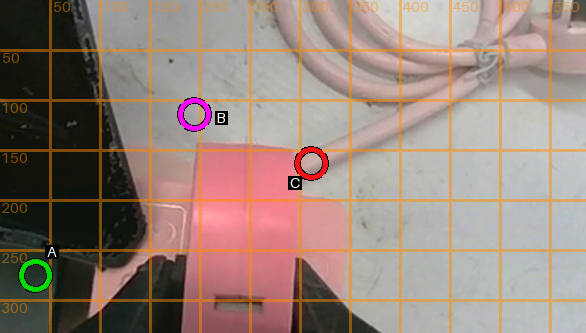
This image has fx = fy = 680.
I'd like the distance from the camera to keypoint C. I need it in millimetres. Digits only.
256
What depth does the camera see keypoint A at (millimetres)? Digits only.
171
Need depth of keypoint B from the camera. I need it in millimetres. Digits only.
254
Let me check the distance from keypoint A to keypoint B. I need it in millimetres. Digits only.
101
